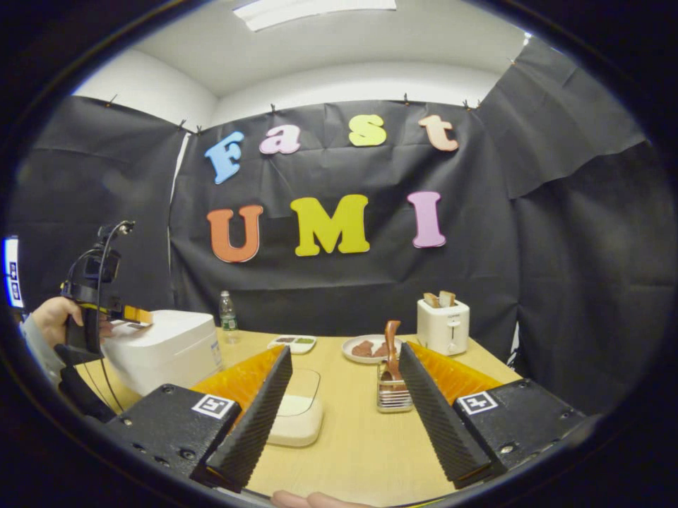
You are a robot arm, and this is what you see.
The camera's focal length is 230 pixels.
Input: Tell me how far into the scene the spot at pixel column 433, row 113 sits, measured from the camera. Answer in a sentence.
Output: The camera depth at the spot at pixel column 433, row 113 is 106.9 cm.
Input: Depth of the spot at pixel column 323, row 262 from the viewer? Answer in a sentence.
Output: The range from the camera to the spot at pixel column 323, row 262 is 105.5 cm.
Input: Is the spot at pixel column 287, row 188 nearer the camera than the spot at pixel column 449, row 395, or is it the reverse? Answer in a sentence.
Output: Between the spot at pixel column 449, row 395 and the spot at pixel column 287, row 188, the nearer to the camera turns out to be the spot at pixel column 449, row 395.
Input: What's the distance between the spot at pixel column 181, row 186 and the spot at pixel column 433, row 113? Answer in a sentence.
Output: The estimated distance from the spot at pixel column 433, row 113 to the spot at pixel column 181, row 186 is 158.8 cm.
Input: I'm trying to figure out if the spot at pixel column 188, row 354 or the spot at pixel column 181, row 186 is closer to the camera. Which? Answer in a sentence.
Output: For the spot at pixel column 188, row 354 versus the spot at pixel column 181, row 186, closer to the camera is the spot at pixel column 188, row 354.
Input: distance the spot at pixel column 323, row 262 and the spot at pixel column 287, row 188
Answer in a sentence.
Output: The segment joining the spot at pixel column 323, row 262 and the spot at pixel column 287, row 188 has a length of 45.2 cm.
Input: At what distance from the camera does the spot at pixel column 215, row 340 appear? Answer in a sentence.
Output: The spot at pixel column 215, row 340 lies at roughly 46.9 cm from the camera.
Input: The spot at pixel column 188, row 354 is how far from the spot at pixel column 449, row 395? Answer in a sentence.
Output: Taking depth into account, the spot at pixel column 449, row 395 and the spot at pixel column 188, row 354 are 49.0 cm apart.
